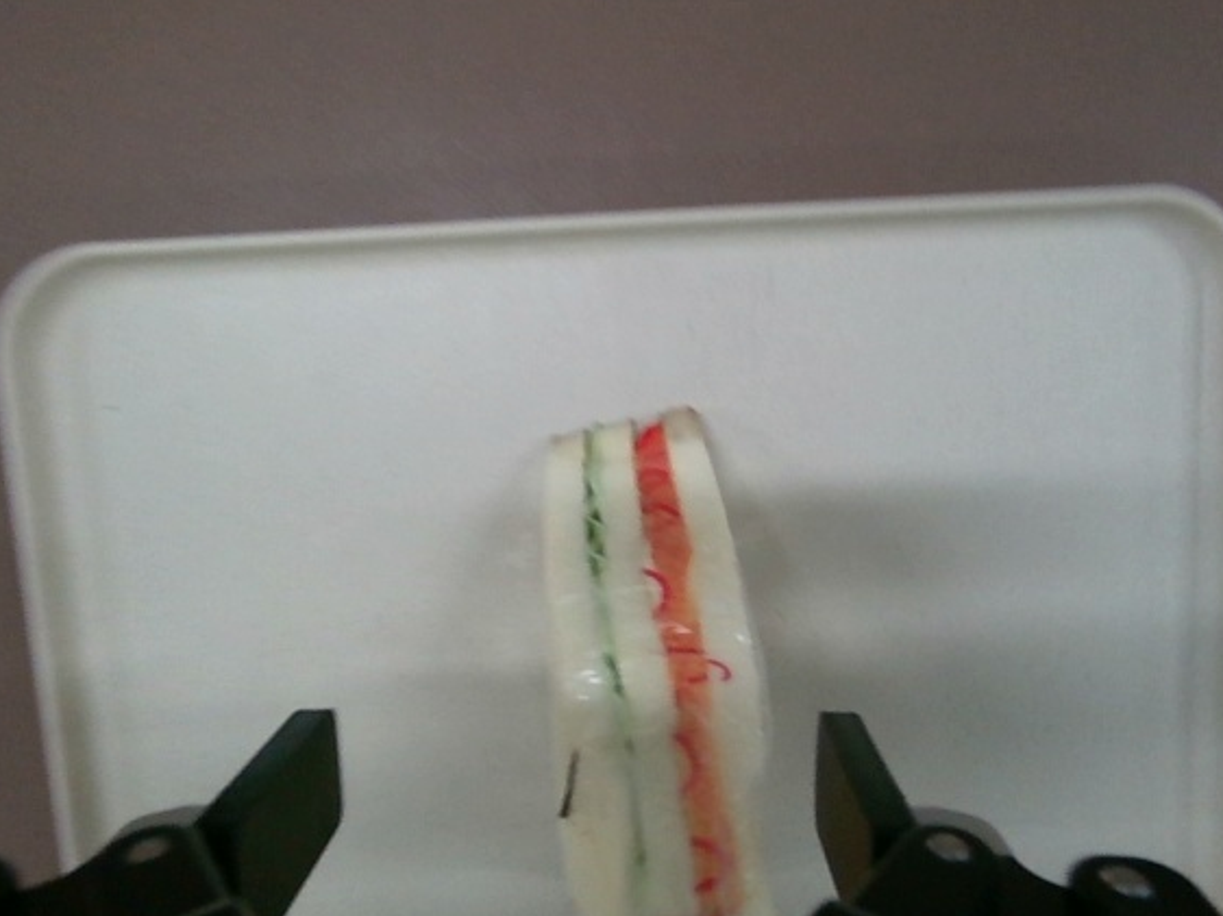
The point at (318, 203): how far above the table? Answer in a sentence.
The point at (318, 203) is 0.0 in above the table.
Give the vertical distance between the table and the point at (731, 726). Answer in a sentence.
The point at (731, 726) is 3.0 in above the table.
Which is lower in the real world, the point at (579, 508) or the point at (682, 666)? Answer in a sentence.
The one that's lower is the point at (579, 508).
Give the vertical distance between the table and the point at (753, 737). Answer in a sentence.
Measured up from the table, the point at (753, 737) is at 3.0 in.
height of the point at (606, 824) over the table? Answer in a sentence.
Measured up from the table, the point at (606, 824) is at 3.3 in.
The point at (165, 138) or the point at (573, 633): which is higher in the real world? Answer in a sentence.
Of the point at (165, 138) and the point at (573, 633), the point at (573, 633) is higher.
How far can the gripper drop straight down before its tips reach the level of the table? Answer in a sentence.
The tool tip's height over the table is 4.2 in.
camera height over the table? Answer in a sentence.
The camera is 10.4 in above the table.
